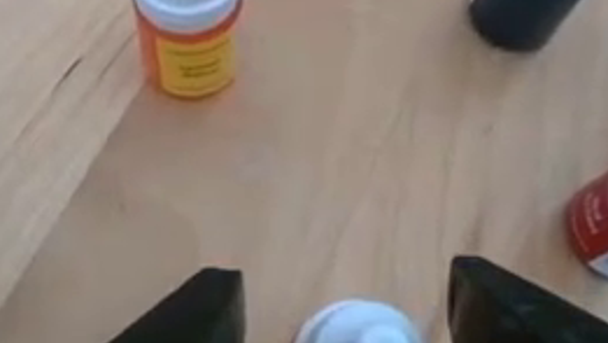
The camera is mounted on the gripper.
What margin of depth does the spot at pixel (362, 166) have over the spot at pixel (455, 292) in millimetres? Return JSON.
Answer:
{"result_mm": 37}
i need the depth for the spot at pixel (490, 267)
In millimetres, please. Return JSON.
Answer:
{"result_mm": 103}
If I'm looking through this camera, how far away is the spot at pixel (64, 201) in millimetres? Return JSON.
Answer:
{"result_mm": 134}
What's the z-distance of the spot at pixel (481, 52) from the camera in millimetres? Return JSON.
Answer:
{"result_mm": 155}
What's the distance to the spot at pixel (427, 169) from the camera position in millimetres? Return JSON.
Answer:
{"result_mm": 144}
From the spot at pixel (455, 292), how far is the spot at pixel (427, 169) in millimetres? Return JSON.
Answer:
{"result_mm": 42}
